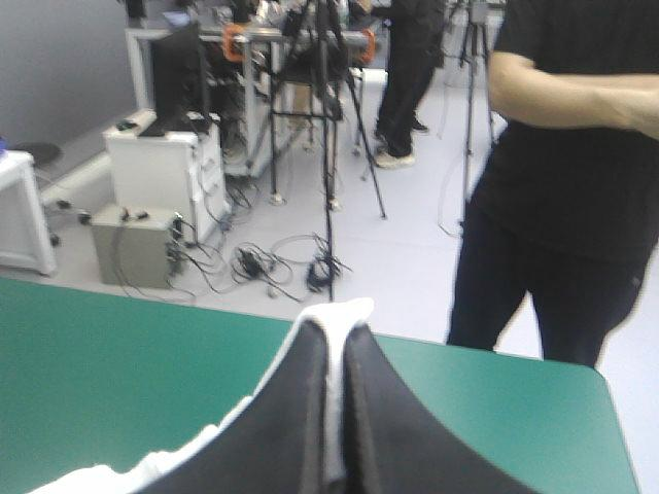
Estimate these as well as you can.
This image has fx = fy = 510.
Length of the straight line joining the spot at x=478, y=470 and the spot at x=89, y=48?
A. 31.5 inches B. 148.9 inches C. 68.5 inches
B
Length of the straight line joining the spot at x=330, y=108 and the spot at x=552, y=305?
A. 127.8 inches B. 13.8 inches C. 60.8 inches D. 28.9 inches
C
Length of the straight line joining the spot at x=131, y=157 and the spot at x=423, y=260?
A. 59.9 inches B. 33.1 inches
A
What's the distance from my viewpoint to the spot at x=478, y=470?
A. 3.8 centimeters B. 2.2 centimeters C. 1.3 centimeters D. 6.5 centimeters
D
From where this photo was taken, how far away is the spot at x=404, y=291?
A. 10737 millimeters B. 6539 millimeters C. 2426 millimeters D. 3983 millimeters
C
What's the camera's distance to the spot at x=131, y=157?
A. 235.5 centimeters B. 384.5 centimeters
A
